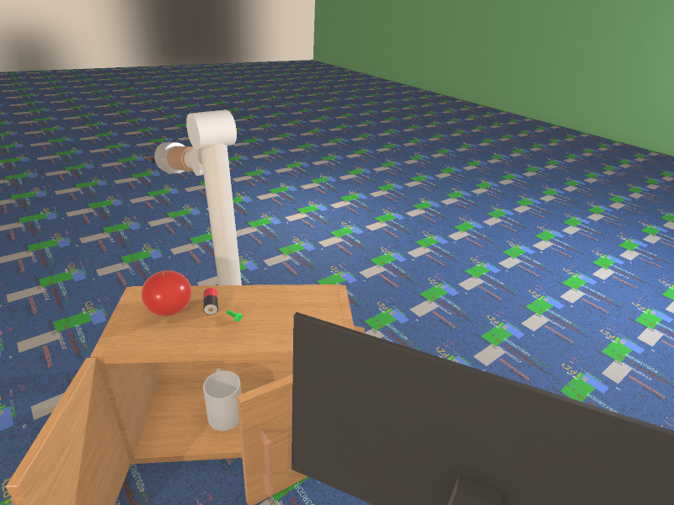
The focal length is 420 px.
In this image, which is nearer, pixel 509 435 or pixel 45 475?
pixel 509 435

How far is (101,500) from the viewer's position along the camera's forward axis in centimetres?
71.4

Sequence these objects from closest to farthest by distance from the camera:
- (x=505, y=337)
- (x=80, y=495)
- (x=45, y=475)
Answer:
(x=45, y=475) → (x=80, y=495) → (x=505, y=337)

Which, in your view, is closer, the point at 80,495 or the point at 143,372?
the point at 80,495

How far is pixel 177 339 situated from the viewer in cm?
72.1

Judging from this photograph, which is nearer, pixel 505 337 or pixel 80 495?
pixel 80 495

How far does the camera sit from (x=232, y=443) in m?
0.86

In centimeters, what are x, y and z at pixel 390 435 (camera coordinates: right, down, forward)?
(7.4, 25.2, 58.2)

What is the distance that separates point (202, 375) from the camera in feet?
3.22

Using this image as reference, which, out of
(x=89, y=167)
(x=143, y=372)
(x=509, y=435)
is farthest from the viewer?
(x=89, y=167)

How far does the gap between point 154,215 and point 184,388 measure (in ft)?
3.11

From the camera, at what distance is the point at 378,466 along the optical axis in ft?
2.05

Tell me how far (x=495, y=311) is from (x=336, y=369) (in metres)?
0.91

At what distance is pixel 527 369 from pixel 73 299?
1292 mm

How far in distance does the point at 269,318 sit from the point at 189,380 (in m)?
0.35

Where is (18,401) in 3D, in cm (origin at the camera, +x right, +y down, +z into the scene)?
(-70.5, 32.9, 93.8)

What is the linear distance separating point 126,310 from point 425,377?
562 millimetres

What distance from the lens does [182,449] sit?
84.7cm

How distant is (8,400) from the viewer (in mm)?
938

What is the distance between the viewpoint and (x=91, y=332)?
112.8cm

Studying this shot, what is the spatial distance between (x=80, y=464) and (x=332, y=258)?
996 mm

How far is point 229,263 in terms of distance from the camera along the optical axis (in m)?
0.92

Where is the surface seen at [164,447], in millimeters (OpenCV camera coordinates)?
(-346, 391, 849)
